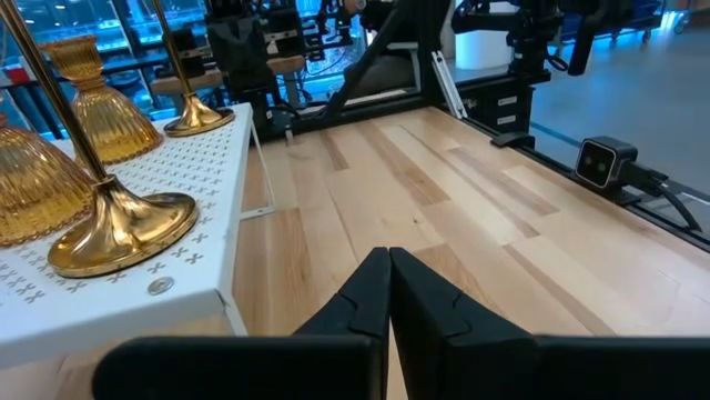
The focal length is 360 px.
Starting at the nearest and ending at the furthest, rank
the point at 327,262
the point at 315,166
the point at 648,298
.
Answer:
the point at 648,298
the point at 327,262
the point at 315,166

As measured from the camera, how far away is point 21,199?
19.7 centimetres

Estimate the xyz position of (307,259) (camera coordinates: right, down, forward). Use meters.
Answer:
(-0.054, 0.060, 0.391)

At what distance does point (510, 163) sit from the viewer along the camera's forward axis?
0.517 meters

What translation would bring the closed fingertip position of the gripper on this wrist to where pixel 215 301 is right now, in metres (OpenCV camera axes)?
(-0.068, 0.021, 0.037)

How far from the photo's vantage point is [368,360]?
0.035 metres

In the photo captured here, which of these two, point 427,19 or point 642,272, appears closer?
point 642,272

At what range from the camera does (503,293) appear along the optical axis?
30.5 cm

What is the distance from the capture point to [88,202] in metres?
0.217

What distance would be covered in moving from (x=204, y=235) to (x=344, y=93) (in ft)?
2.078

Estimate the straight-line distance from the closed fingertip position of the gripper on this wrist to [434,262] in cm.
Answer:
25.7

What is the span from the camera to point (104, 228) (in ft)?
0.552

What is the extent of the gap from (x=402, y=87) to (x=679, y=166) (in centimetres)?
225.5

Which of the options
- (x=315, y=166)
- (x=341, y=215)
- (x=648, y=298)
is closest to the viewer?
(x=648, y=298)

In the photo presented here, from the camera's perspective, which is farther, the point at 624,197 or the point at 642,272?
the point at 624,197

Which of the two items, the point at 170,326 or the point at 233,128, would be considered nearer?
the point at 170,326

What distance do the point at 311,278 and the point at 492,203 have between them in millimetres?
231

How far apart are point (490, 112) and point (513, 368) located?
914mm

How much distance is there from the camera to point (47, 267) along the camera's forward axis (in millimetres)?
175

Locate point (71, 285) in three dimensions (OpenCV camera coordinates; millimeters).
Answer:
(-128, 36, 159)

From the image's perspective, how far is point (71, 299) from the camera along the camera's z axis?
150mm

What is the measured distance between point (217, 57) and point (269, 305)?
392 millimetres

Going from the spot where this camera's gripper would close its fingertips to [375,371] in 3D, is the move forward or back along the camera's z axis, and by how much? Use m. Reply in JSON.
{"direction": "back", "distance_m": 0.073}

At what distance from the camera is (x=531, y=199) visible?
427mm

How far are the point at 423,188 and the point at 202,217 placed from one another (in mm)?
343

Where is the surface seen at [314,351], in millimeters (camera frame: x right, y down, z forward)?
(-4, 14, 35)

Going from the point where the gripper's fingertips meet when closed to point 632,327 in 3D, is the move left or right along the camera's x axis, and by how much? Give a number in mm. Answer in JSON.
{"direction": "right", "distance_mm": 191}
